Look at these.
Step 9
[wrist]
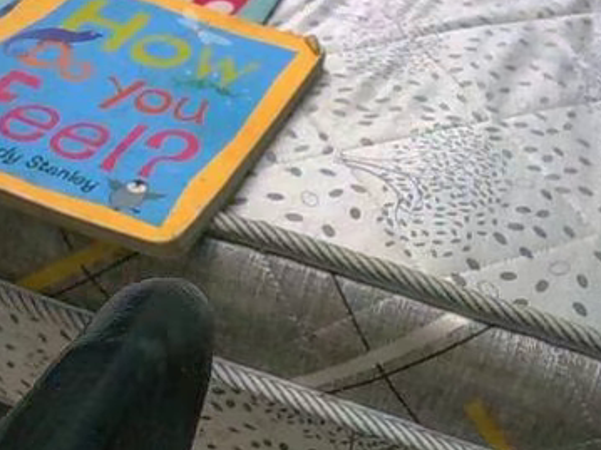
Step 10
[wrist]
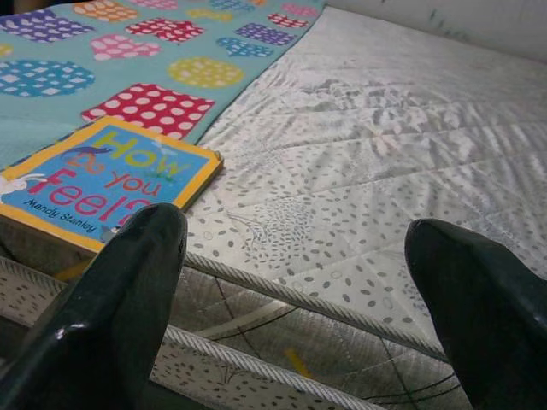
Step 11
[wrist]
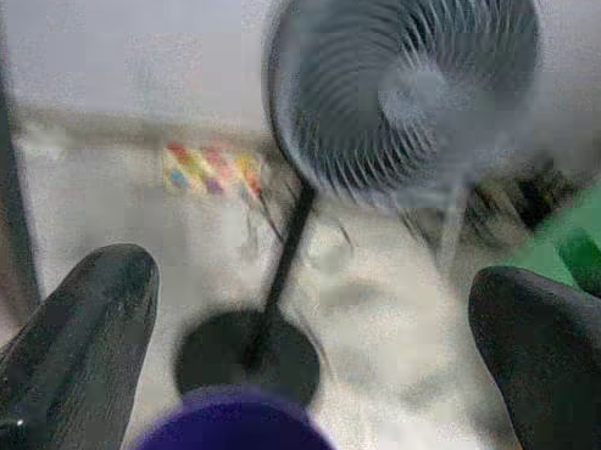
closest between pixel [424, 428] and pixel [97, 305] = pixel [97, 305]
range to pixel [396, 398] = 39.2 inches
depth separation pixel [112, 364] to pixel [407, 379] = 37.9 inches
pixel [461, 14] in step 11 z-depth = 17.1 inches
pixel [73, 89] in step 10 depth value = 19.3 inches
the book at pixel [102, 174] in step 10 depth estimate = 13.6 inches
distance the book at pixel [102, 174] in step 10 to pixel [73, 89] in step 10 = 8.9 inches
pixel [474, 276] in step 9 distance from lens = 12.0 inches
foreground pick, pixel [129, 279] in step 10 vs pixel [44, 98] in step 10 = pixel [129, 279] in step 10
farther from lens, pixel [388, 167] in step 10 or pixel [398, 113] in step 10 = pixel [398, 113] in step 10
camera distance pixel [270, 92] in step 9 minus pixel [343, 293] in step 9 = 2.8 inches
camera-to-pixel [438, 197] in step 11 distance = 20.8 inches
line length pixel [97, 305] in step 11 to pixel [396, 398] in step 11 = 39.7 inches
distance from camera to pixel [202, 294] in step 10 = 11.7 inches
